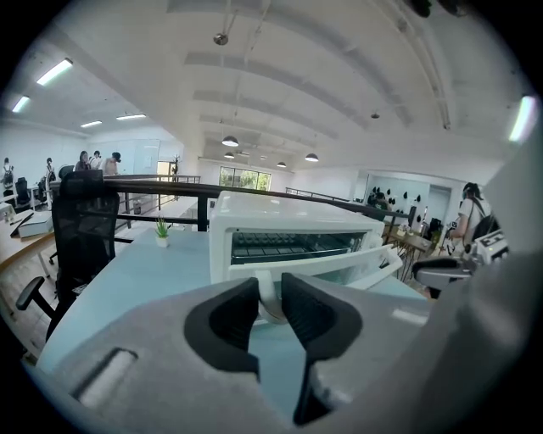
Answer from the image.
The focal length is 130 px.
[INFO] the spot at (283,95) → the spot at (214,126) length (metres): 2.80
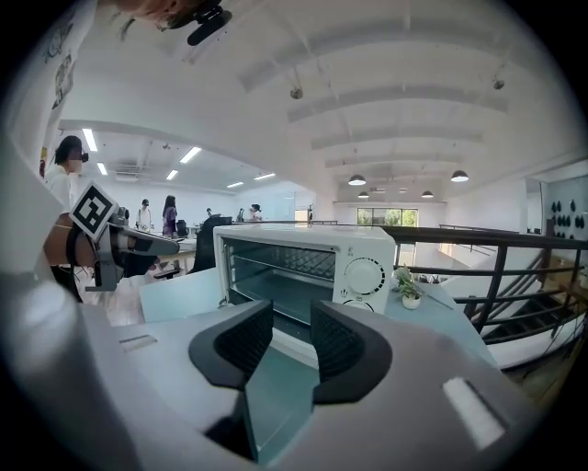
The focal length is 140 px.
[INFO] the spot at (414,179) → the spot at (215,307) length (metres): 6.71
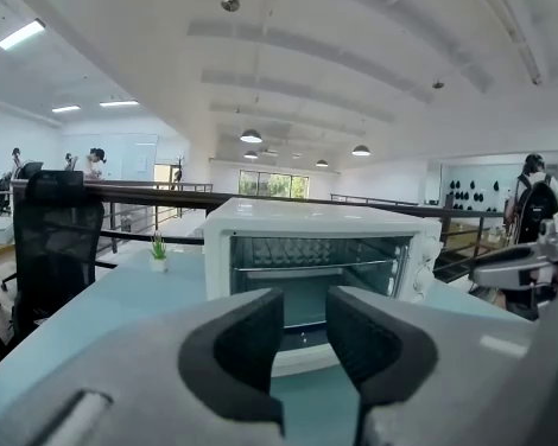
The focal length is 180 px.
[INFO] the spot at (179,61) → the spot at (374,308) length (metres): 4.26
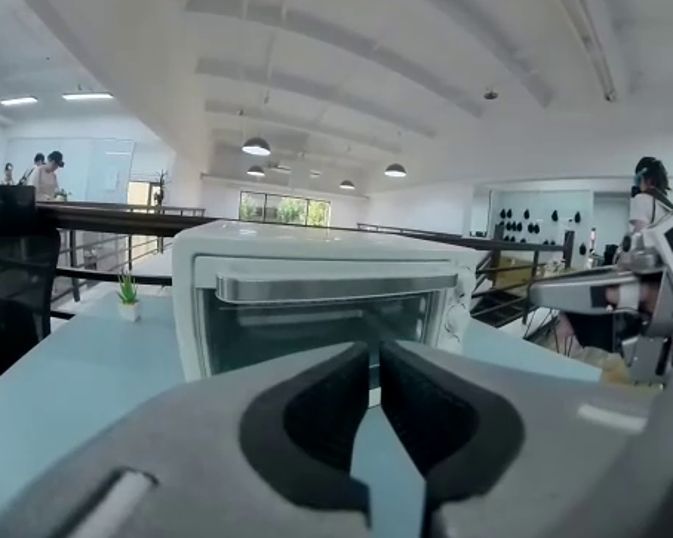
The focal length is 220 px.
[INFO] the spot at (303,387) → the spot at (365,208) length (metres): 5.93
